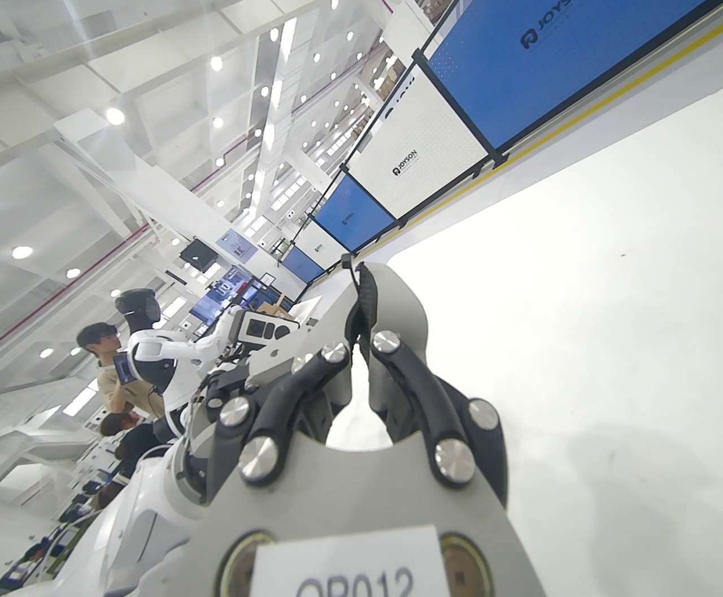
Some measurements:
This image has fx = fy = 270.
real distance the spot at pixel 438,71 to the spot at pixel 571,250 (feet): 7.9
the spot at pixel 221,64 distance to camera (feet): 15.9
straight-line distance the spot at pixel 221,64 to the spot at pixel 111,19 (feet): 5.4
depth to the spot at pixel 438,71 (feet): 6.6
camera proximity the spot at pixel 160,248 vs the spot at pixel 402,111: spot at pixel 402,111
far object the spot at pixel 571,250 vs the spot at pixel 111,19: spot at pixel 111,19
